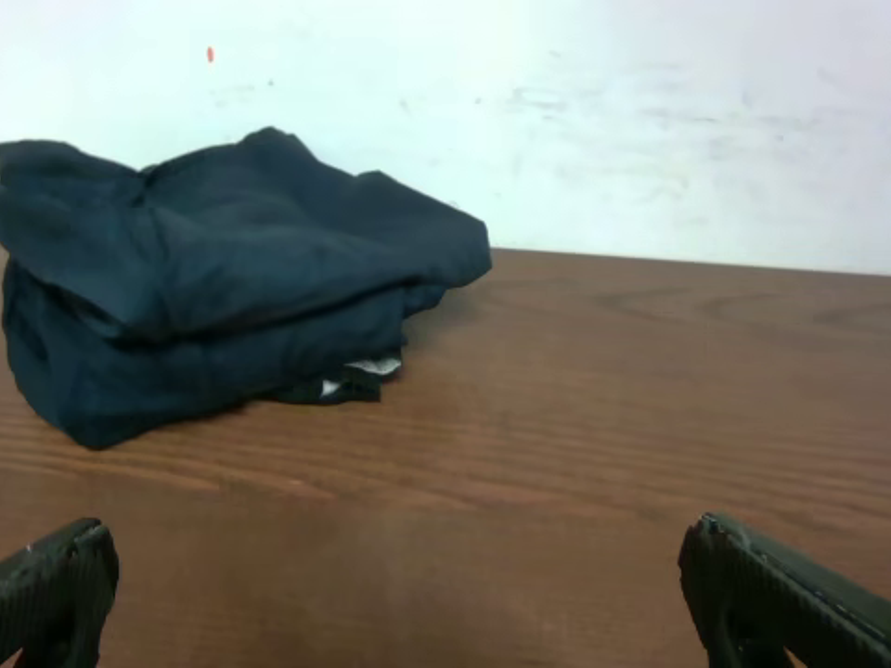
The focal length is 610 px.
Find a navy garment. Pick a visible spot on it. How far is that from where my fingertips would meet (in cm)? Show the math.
Where the fingertips would meet: at (395, 548), depth ~ 9.5 cm
Navy garment: at (221, 271), depth ~ 29.4 cm
Forward = object depth - fingertip depth = 29.4 - 9.5 = 19.9 cm
Right of the fingertips ~ -8.7 cm
Down from the fingertips ~ -6.4 cm
Distance = sqrt(forward**2 + right**2 + down**2) = sqrt(19.9**2 + (-8.7)**2 + (-6.4)**2) = 22.6 cm
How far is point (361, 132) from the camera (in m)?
0.57
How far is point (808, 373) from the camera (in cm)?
45.1
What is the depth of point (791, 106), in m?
0.54
